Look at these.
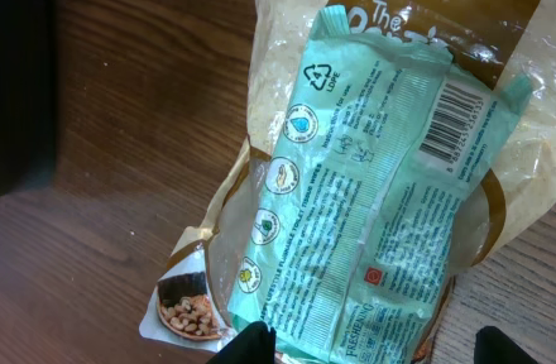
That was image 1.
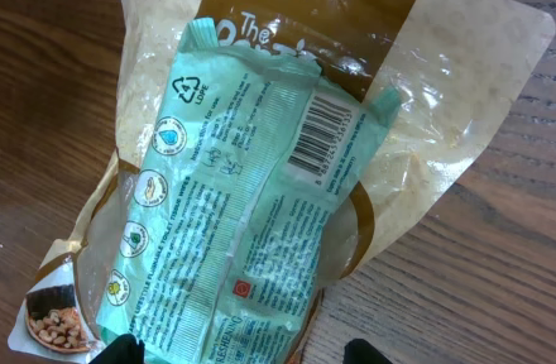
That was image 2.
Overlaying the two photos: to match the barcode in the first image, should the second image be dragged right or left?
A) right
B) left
A
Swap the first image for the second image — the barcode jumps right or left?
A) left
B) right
A
